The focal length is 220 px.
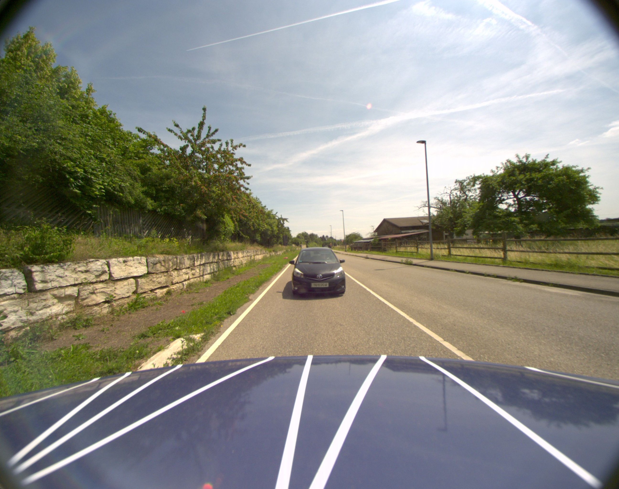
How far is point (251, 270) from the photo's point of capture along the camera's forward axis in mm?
16242

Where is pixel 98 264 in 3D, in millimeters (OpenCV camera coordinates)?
(-5137, 425, 5248)

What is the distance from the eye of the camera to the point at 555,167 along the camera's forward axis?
651 inches

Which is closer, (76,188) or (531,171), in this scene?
(76,188)

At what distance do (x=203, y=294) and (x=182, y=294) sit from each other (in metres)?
0.72

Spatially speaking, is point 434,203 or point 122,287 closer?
point 122,287

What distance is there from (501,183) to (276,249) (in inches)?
1128

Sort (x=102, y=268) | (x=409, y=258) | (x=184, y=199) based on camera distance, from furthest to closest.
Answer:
1. (x=409, y=258)
2. (x=184, y=199)
3. (x=102, y=268)

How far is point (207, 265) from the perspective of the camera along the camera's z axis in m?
10.6

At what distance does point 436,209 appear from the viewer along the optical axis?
28.8 m

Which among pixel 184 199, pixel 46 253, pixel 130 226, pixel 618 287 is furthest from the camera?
pixel 184 199

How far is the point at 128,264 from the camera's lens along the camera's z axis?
5.85 meters

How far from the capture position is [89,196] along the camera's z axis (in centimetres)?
569

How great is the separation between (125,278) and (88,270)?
95 cm

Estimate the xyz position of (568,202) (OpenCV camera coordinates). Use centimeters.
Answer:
(1869, -319, 1573)

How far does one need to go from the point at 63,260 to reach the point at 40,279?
484 millimetres

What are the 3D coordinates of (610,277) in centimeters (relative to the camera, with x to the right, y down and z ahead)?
(962, 98, 698)

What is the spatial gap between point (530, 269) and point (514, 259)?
190cm

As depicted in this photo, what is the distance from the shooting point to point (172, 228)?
11375mm

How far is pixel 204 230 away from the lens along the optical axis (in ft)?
42.1

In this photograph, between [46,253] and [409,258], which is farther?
[409,258]

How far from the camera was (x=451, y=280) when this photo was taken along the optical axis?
347 inches

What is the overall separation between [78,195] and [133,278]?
250 cm
